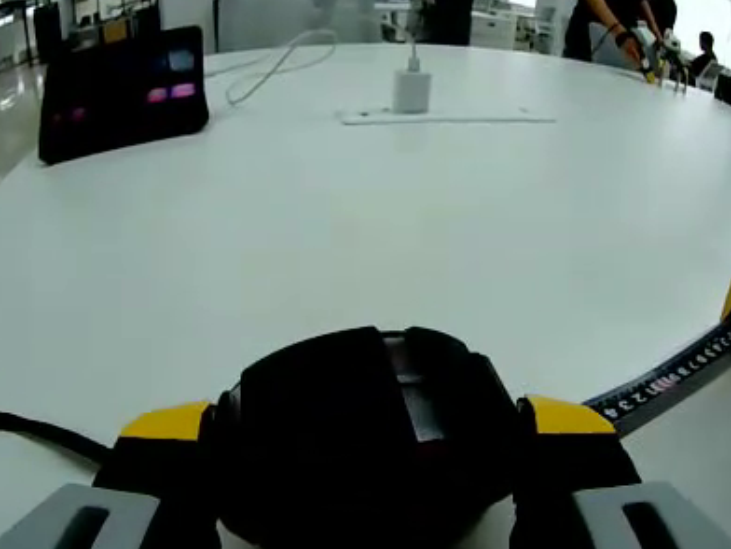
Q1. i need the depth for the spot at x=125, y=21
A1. 381.2 cm.

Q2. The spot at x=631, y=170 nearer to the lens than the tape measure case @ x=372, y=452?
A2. Nope.

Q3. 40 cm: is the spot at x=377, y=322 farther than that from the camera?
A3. Nope.

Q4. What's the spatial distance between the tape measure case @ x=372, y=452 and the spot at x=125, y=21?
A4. 601.7 cm.

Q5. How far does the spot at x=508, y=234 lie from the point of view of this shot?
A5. 27.6 cm.

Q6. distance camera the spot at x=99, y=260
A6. 24.2 cm.

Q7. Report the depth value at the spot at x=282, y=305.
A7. 22.0 cm.

